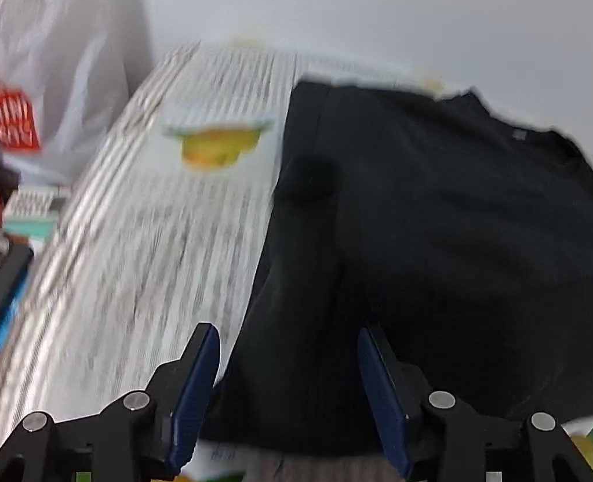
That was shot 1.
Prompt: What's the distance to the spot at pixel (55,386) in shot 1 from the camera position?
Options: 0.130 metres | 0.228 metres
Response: 0.130 metres

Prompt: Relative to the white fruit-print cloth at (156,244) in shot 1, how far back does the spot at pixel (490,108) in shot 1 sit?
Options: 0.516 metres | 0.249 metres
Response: 0.249 metres

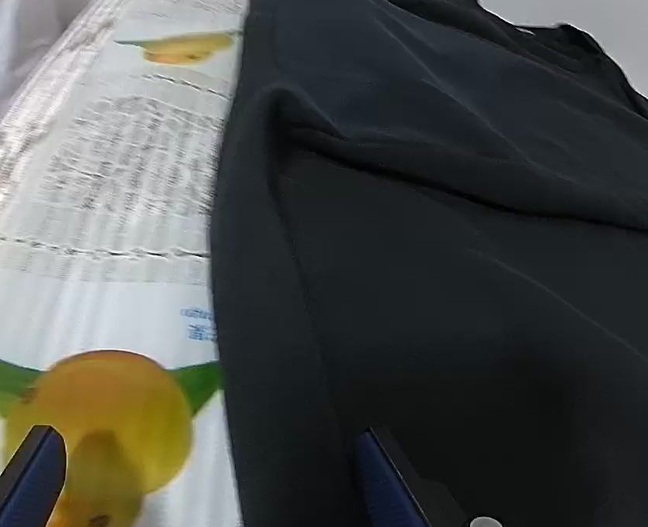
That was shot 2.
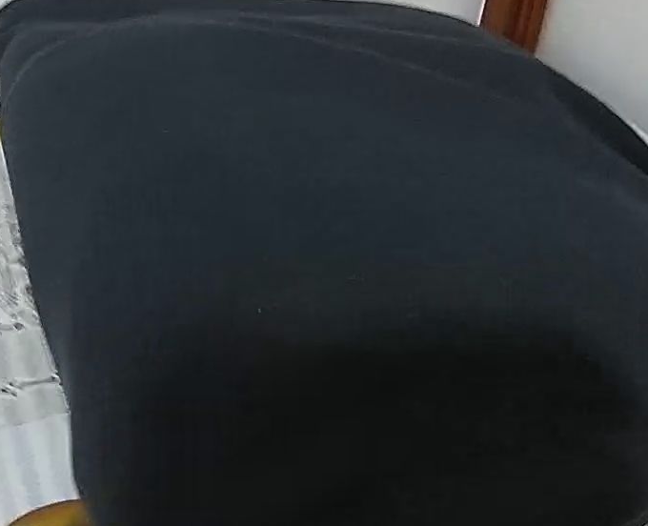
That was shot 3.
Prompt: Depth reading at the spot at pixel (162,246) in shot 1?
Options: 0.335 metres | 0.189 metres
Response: 0.189 metres

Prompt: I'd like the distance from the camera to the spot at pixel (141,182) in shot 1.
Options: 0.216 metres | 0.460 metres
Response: 0.216 metres

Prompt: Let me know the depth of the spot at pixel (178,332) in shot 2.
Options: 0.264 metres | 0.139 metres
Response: 0.139 metres

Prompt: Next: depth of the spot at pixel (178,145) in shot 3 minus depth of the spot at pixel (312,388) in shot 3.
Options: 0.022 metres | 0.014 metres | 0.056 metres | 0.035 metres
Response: 0.035 metres

